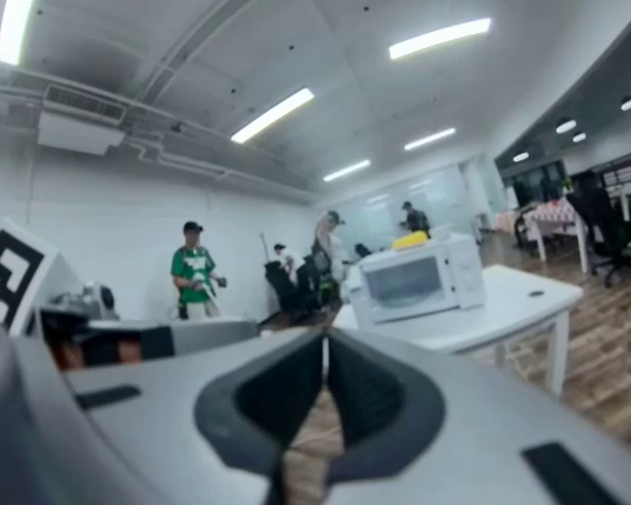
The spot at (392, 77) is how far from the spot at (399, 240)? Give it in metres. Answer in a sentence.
The direct distance between the spot at (399, 240) and the spot at (392, 77) works out to 3.84 meters.
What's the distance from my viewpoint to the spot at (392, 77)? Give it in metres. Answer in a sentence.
The spot at (392, 77) is at a depth of 2.87 meters.
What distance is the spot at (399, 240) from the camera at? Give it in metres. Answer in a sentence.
As far as I can tell, the spot at (399, 240) is 0.85 meters from the camera.
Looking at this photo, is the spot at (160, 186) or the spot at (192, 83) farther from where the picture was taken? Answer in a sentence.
Of the two, the spot at (160, 186) and the spot at (192, 83), the farther is the spot at (160, 186).
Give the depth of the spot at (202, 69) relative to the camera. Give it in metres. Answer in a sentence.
Seen from the camera, the spot at (202, 69) lies at a depth of 1.92 meters.
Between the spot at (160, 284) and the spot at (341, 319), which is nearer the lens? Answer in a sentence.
Comparing the spot at (341, 319) and the spot at (160, 284), the smaller distance from the camera belongs to the spot at (341, 319).
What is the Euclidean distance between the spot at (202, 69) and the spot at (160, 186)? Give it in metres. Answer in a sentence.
The distance separating the spot at (202, 69) and the spot at (160, 186) is roughly 1.81 meters.
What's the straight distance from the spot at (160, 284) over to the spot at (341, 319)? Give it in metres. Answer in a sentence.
Going straight from the spot at (160, 284) to the spot at (341, 319) covers 2.71 meters.
